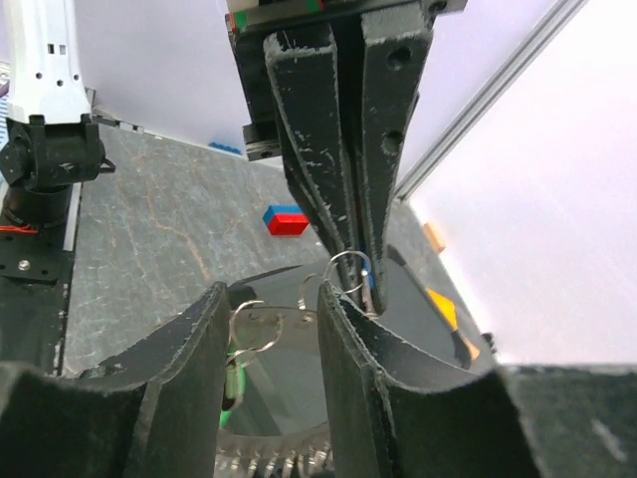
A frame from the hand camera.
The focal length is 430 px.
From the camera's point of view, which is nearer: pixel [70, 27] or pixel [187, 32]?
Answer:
Pixel [70, 27]
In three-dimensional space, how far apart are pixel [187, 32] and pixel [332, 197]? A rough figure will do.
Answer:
63 cm
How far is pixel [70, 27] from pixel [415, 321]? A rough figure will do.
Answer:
50 cm
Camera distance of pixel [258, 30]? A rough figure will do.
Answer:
13 cm
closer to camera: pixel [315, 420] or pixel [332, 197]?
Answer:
Pixel [332, 197]
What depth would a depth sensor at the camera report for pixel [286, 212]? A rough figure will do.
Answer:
70 cm
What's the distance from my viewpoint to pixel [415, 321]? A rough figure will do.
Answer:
57 cm
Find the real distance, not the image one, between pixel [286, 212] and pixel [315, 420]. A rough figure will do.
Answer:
38 cm
